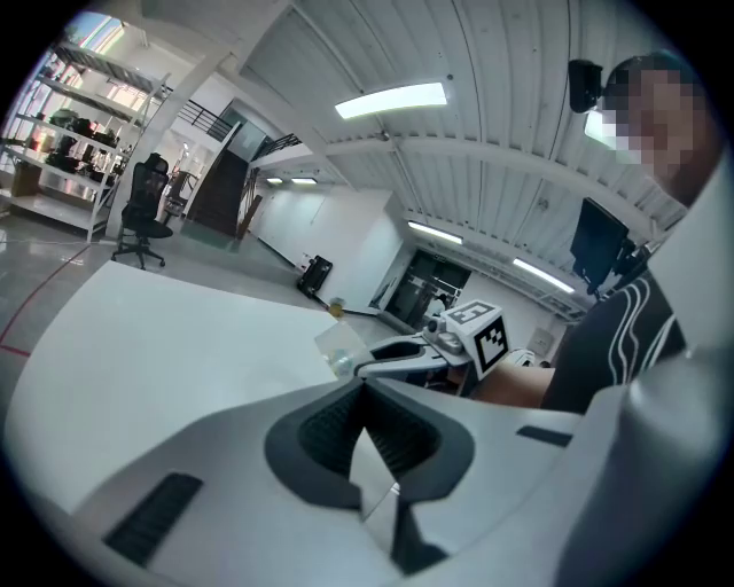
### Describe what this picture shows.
A wide-angle view from a gripper over a white table, with a person on the right holding another device with black-and-white square markers, in a large room with shelves, an office chair and ceiling lights.

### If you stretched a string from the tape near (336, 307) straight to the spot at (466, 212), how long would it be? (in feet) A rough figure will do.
6 feet

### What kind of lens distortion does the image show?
Strong fisheye curvature with dark corners.

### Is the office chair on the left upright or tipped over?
The office chair is standing upright.

